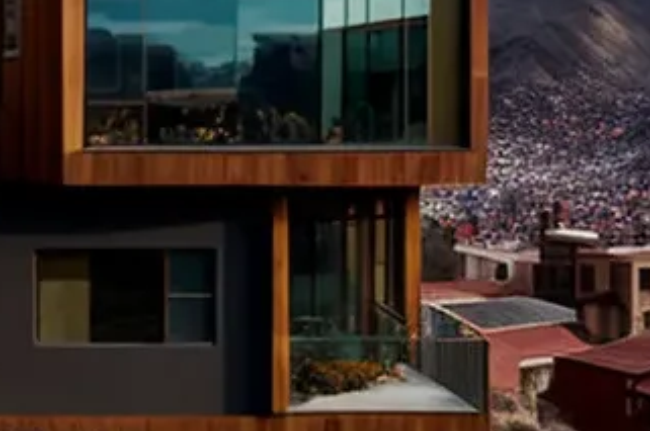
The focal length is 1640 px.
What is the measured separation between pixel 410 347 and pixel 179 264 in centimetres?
322

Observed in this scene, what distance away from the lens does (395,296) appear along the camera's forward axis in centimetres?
2019

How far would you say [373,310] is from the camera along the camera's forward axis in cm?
2008

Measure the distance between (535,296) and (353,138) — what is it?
50.9m

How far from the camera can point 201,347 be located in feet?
61.2

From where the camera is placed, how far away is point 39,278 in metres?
18.8

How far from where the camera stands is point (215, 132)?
17900 millimetres

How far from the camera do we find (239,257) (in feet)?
61.3

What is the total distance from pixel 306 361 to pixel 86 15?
186 inches

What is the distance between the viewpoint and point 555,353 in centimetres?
5367

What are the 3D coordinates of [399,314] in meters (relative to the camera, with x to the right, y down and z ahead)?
(0.91, 1.20, 20.16)

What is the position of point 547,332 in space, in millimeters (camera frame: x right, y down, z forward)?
(7360, 3863, 55199)

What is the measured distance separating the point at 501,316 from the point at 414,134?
3786 centimetres

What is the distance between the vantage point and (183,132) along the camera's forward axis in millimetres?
17854

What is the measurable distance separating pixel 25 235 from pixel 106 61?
2.46m

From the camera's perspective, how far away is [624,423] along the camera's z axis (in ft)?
164

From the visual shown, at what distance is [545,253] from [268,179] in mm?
52193

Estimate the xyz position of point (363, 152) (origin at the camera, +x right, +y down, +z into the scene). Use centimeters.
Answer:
(42, -69, 1803)
